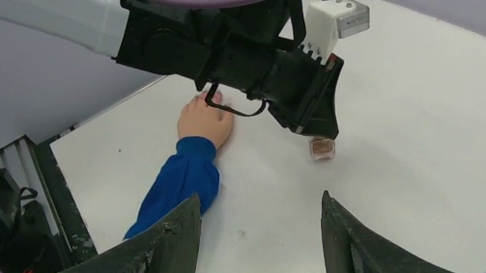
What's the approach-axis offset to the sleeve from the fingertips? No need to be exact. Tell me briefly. About 22 cm along the axis.
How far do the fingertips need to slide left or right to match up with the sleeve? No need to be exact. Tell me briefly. For the sleeve: 11 cm left.
